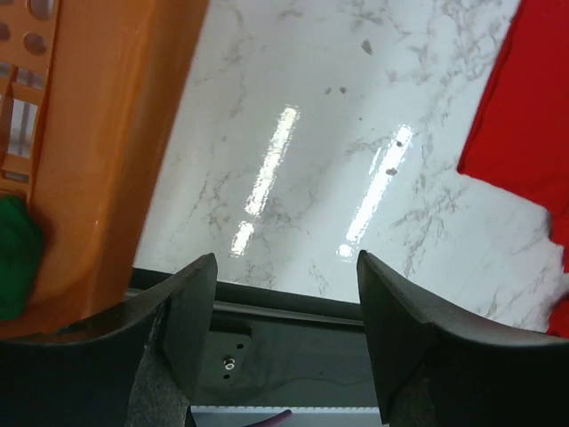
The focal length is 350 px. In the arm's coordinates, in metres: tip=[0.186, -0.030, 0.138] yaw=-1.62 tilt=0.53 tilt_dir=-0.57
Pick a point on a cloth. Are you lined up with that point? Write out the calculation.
Cloth: at (14, 213)
Going straight down, the gripper lands at: (239, 170)
Offset right in the picture ≈ -0.143 m
Offset up in the picture ≈ -0.008 m
Picture right, in the arm's axes = (cos(yaw), sin(yaw)) = (cos(-1.62), sin(-1.62)) = (-0.049, -0.999)
Picture up, in the arm's axes = (-sin(yaw), cos(yaw)) = (0.999, -0.049)
Move = offset right × picture right + offset up × picture up = -0.143 × (-0.049, -0.999) + (-0.008) × (0.999, -0.049) = (-0.001, 0.143) m
Goal = tip + move = (0.186, -0.030) + (-0.001, 0.143) = (0.185, 0.113) m
Distance to move = √((-0.001)² + 0.143²) = 0.143 m
Lined up (within 0.02 m)? 0.143 ≥ 0.02, so no
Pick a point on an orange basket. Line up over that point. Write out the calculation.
Orange basket: at (93, 71)
Going straight down, the gripper lands at: (239, 170)
Offset right in the picture ≈ -0.084 m
Offset up in the picture ≈ 0.072 m
Picture right, in the arm's axes = (cos(yaw), sin(yaw)) = (cos(-1.62), sin(-1.62)) = (-0.049, -0.999)
Picture up, in the arm's axes = (-sin(yaw), cos(yaw)) = (0.999, -0.049)
Move = offset right × picture right + offset up × picture up = -0.084 × (-0.049, -0.999) + 0.072 × (0.999, -0.049) = (0.076, 0.080) m
Goal = tip + move = (0.186, -0.030) + (0.076, 0.080) = (0.262, 0.050) m
Distance to move = √(0.076² + 0.080²) = 0.110 m
Already lined up (within 0.02 m)? 0.110 ≥ 0.02, so no
